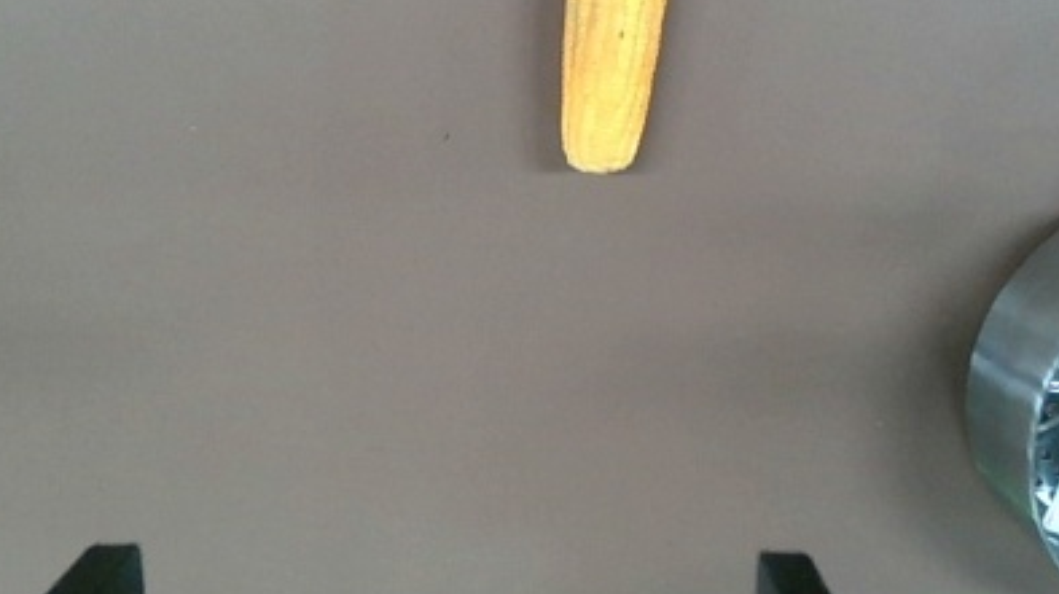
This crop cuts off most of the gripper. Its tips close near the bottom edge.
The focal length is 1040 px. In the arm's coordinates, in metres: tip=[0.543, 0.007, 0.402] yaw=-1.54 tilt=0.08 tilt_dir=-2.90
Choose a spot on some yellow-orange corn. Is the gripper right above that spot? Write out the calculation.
Yellow-orange corn: at (622, 9)
Where the gripper would land: (487, 159)
Offset right in the picture ≈ 0.067 m
Offset up in the picture ≈ 0.080 m
Picture right, in the arm's axes = (cos(yaw), sin(yaw)) = (cos(-1.54), sin(-1.54)) = (0.031, -1.000)
Picture up, in the arm's axes = (-sin(yaw), cos(yaw)) = (1.000, 0.031)
Move = offset right × picture right + offset up × picture up = 0.067 × (0.031, -1.000) + 0.080 × (1.000, 0.031) = (0.082, -0.065) m
Goal = tip + move = (0.543, 0.007) + (0.082, -0.065) = (0.625, -0.058) m
Distance to move = √(0.082² + (-0.065)²) = 0.105 m
Lined up (within 0.02 m)? 0.105 ≥ 0.02, so no
